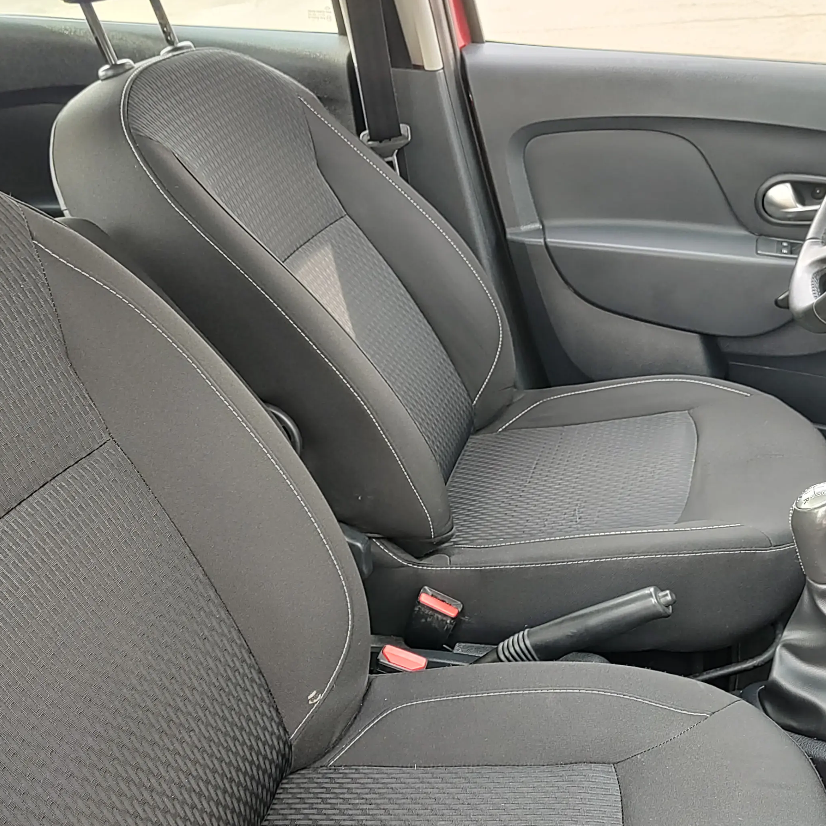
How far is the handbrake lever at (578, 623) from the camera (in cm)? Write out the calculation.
Opposite edges: (477, 662), (674, 596)
Actual span ≈ 21.7 cm
Span in the image = √((674 − 477)² + (662 − 596)²) = 208 px
Focal length ≈ 1030 px
Distance from the camera = focal length × actual span ÷ span in the image = 1030 × 21.7 ÷ 208 = 107.5 cm
